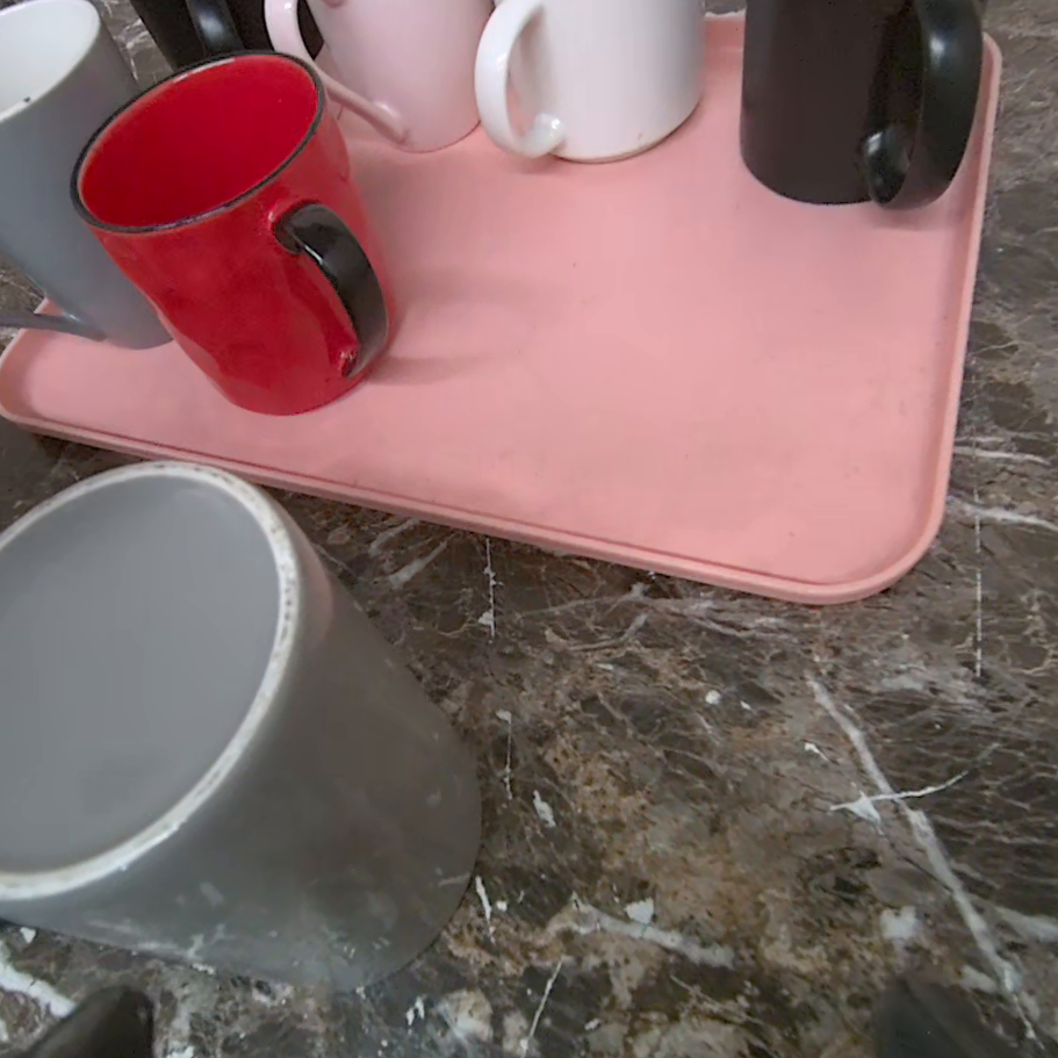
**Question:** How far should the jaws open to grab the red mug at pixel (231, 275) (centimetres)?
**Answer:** 7.6 cm

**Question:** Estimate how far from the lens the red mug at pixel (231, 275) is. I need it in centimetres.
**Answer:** 24.8 cm

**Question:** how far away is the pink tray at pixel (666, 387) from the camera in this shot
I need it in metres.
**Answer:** 0.277 m

